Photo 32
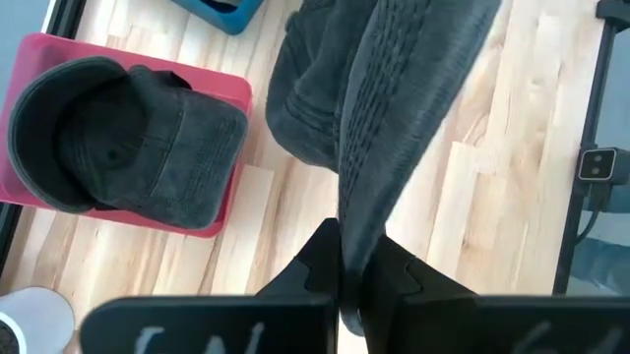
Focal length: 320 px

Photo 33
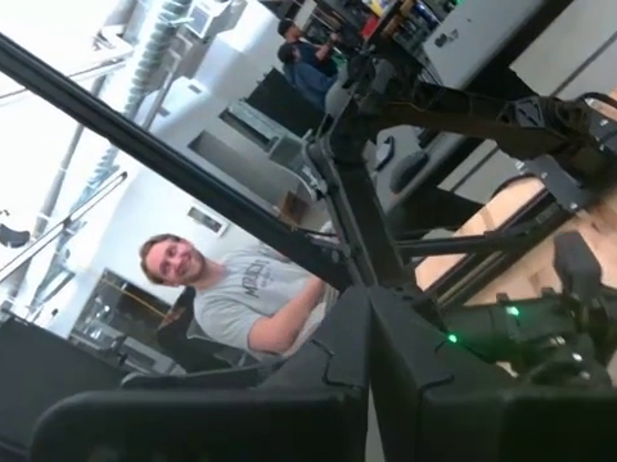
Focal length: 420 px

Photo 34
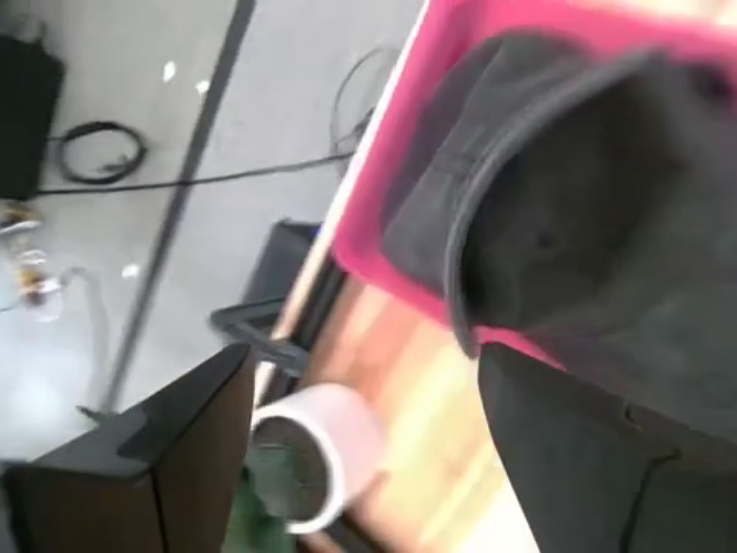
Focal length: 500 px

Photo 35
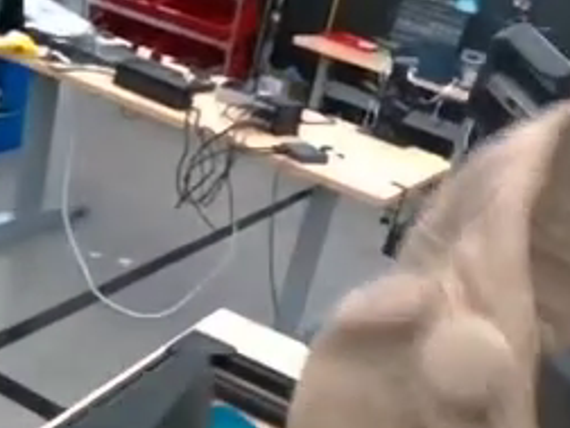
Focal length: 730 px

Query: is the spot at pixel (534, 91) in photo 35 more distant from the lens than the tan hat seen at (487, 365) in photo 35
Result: Yep.
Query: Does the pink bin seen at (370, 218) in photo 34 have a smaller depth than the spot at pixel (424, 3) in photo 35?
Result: Yep.
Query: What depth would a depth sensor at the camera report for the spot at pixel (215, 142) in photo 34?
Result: 60.0 in.
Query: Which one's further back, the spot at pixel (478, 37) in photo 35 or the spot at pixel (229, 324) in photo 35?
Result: The spot at pixel (478, 37) in photo 35.
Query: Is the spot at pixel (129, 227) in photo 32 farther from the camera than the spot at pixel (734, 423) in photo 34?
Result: Yep.
